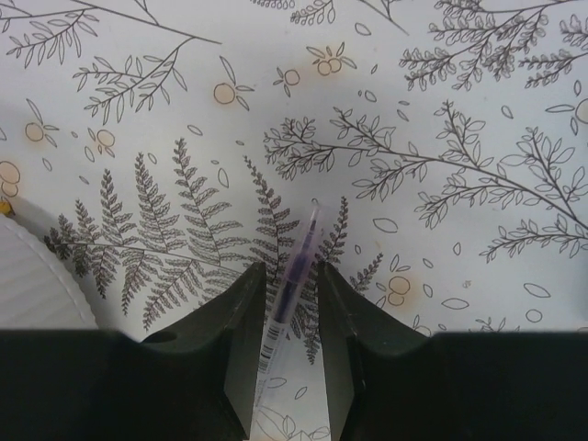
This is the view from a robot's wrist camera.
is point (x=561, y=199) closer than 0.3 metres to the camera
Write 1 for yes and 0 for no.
1
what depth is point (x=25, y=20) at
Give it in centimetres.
~14.6 centimetres
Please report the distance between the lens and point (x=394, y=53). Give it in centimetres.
~13.1 centimetres
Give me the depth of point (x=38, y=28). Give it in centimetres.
~14.6 centimetres
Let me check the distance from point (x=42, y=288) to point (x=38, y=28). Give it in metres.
~0.105 metres
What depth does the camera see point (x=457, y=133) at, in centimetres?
~13.5 centimetres
